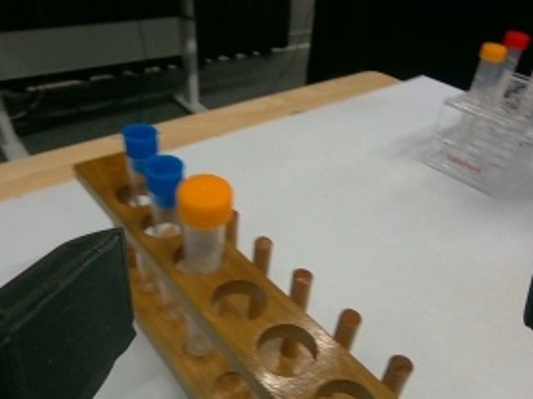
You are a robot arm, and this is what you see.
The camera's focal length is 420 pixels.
- If each object's y is its pixel distance from the top edge of the image, which is farther from zero, the red cap located at column 516, row 39 or the orange cap located at column 204, row 190?
= the orange cap
- Say the red cap located at column 516, row 39 is blown leftward. Does it drift toward the middle or the edge of the image?
= the middle
- Going straight to the red cap located at column 516, row 39 from the orange cap located at column 204, row 190, does the wrist move toward the image's right or left side?
= right
- At a constant speed, which of the red cap located at column 516, row 39 or the orange cap located at column 204, row 190 would the camera reach later if heading straight for it?
= the red cap
- Trimming the image upward from its lower edge, which of the red cap located at column 516, row 39 or the orange cap located at column 204, row 190 is the last to be trimmed off?
= the red cap
